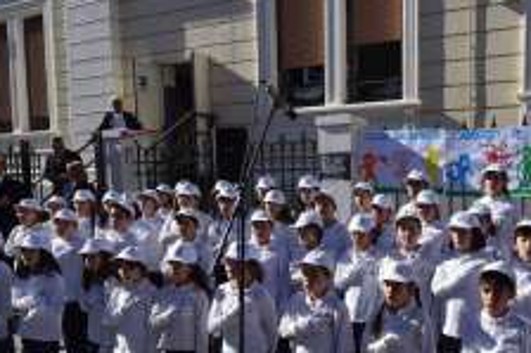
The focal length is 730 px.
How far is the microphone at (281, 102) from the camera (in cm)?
322.5
